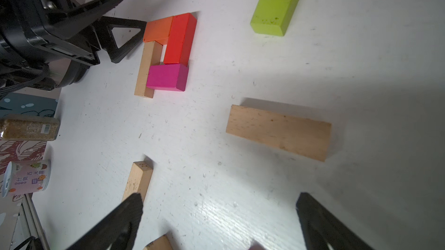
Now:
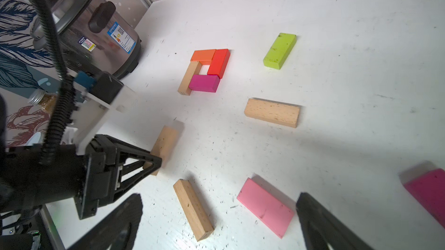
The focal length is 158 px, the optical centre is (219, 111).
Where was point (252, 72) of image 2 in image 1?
[235, 47]
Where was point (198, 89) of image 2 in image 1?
[161, 88]
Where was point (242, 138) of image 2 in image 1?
[230, 172]
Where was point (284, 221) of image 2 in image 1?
out of view
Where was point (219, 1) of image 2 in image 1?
out of view
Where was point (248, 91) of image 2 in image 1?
[232, 85]
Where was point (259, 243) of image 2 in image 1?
out of view
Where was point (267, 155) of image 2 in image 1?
[273, 209]
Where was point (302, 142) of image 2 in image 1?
[339, 190]
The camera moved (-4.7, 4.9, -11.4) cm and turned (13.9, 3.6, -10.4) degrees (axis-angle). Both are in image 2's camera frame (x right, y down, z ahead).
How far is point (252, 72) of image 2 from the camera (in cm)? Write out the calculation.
Match in image 1: (235, 47)
Lens distortion: small, but non-square pixels can throw off triangulation
Depth by eye: about 29.2 cm
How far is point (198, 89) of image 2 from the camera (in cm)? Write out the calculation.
Match in image 1: (161, 88)
Lens distortion: small
Corrected for the turn = (161, 88) rotated by (-13.9, -3.6, 10.4) degrees = (152, 115)
Disparity in x = 152 - 198 = -46 px
Pixels from centre = 152 - 219 = -67 px
Depth = (focal length * move right - pixels from centre * move ahead) / disparity = (158 * (-4.7) - (-67) * (-11.4)) / (-46) = (-742.6 - 763.8) / (-46) = -1506.4 / (-46) = 32.7 cm
